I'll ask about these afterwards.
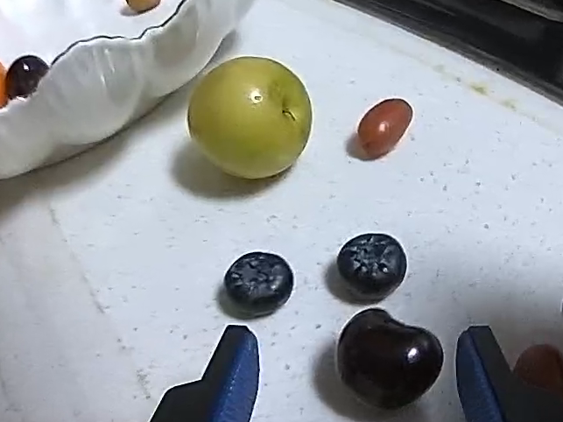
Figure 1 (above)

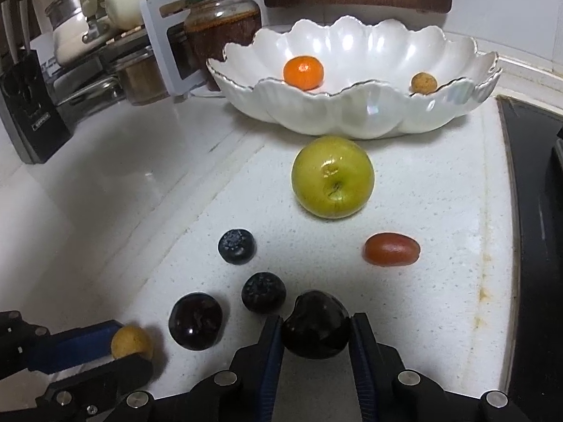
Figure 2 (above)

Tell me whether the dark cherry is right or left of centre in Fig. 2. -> left
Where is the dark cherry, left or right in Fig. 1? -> right
